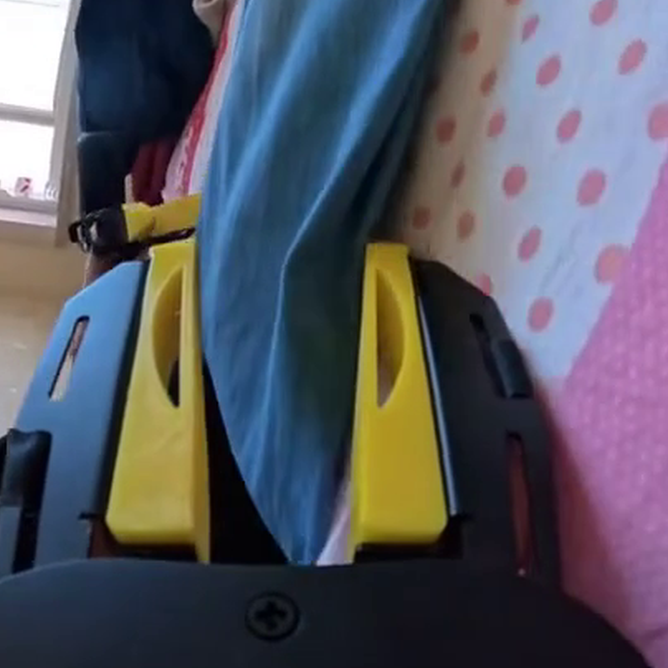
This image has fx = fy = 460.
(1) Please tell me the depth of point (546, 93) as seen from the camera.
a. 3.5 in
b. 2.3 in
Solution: a
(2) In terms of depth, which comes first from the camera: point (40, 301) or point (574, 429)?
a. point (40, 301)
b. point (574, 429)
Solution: b
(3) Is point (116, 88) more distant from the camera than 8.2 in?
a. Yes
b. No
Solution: a
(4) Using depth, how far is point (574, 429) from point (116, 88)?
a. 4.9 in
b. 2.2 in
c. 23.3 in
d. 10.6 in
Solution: c
